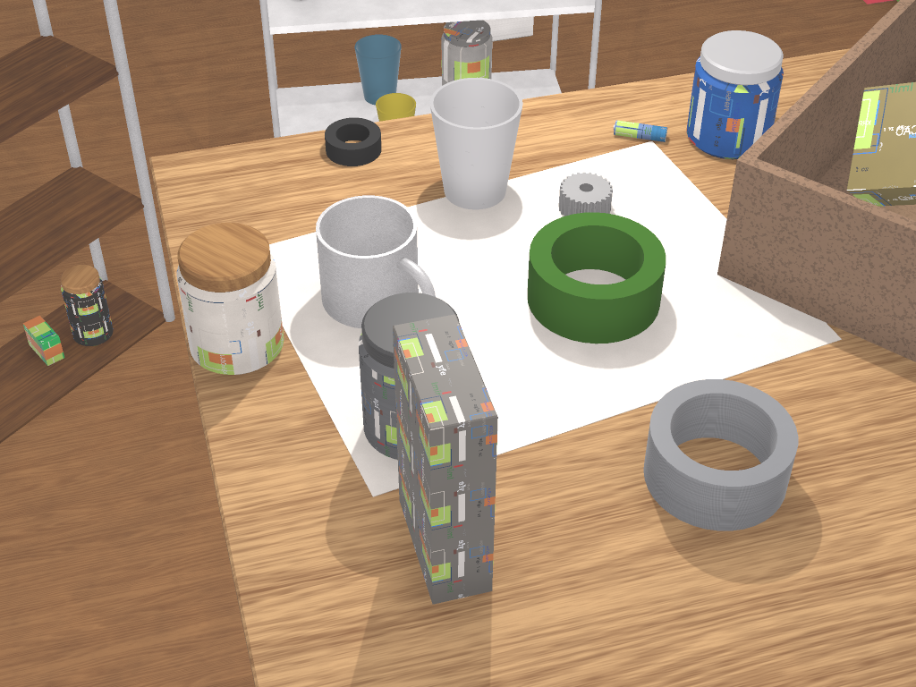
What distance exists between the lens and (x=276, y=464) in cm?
102.3

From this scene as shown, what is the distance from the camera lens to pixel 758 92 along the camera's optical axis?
125.1 cm

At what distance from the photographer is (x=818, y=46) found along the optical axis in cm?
323.4

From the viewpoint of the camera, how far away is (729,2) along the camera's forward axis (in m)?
3.382

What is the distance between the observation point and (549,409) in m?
1.065

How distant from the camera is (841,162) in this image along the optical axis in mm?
1298

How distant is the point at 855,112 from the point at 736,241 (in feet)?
0.756

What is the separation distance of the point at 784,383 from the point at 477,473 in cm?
34.4

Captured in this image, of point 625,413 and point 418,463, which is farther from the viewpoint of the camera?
point 625,413

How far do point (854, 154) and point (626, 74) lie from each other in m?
2.022

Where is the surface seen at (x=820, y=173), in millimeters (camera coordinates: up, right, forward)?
(157, 334, 1271)

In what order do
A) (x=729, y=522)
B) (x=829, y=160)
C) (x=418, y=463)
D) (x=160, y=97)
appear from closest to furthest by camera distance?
(x=418, y=463)
(x=729, y=522)
(x=829, y=160)
(x=160, y=97)

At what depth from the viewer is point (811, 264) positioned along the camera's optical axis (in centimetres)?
111.4

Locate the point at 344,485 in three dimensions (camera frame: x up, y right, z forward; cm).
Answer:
(-10.4, -8.3, 100.9)

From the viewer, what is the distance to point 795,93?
1390 mm

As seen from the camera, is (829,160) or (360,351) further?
(829,160)

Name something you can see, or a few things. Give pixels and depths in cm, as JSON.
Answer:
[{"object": "cup", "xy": [475, 148], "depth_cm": 119.1}]

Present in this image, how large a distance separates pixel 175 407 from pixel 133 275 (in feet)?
1.219
